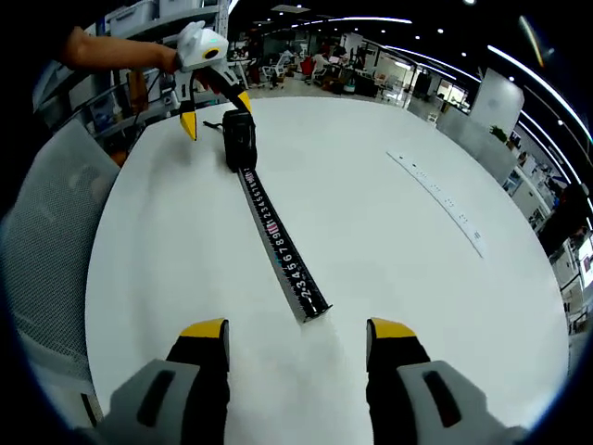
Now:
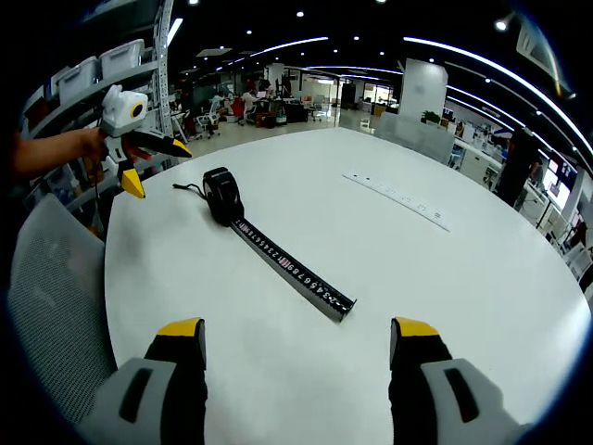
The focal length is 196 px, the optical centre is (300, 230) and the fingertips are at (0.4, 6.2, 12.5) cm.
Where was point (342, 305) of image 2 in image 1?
[313, 304]
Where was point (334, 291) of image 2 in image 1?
[312, 283]
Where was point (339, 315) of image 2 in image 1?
[304, 316]
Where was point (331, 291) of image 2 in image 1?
[308, 281]
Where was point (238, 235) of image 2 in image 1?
[241, 185]
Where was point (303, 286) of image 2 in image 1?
[279, 263]
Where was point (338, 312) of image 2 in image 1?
[304, 312]
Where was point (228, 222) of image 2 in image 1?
[236, 168]
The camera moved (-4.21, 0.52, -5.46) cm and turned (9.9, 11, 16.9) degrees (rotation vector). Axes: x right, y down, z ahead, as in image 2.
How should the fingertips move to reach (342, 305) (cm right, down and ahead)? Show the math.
In image 1: (313, 304)
Lens distortion: small
Corrected for the turn = (313, 304) rotated by (-9.9, -11, -16.9) degrees = (303, 343)
Shift in x = 303 - 342 = -39 px
Pixels from centre = 303 - 300 = 3 px
Depth = (focal length · move right - pixels from centre · move ahead) / shift = (196 · (-4.21) - 3 · (-5.46)) / (-39) = (-825.16 - (-16.38)) / (-39) = -808.78 / (-39) = 20.7 cm
Right of the camera ≈ 4.7 cm
Down from the camera ≈ 8.5 cm
Offset = (right, down, depth) - fingertips = (4.7, 8.5, 20.7) - (0.4, 6.2, 12.5) = (4.3, 2.3, 8.2) cm
Between the fingers? no
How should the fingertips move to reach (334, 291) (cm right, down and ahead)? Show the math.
In image 1: (312, 283)
Lens distortion: small
Corrected for the turn = (312, 283) rotated by (-9.9, -11, -16.9) degrees = (295, 320)
Shift in x = 295 - 334 = -39 px
Pixels from centre = 295 - 300 = -5 px
Depth = (focal length · move right - pixels from centre · move ahead) / shift = (196 · (-4.21) - (-5) · (-5.46)) / (-39) = (-825.16 - 27.3) / (-39) = -852.46 / (-39) = 21.9 cm
Right of the camera ≈ 4.0 cm
Down from the camera ≈ 7.1 cm
Offset = (right, down, depth) - fingertips = (4.0, 7.1, 21.9) - (0.4, 6.2, 12.5) = (3.6, 0.9, 9.4) cm
Between the fingers? no
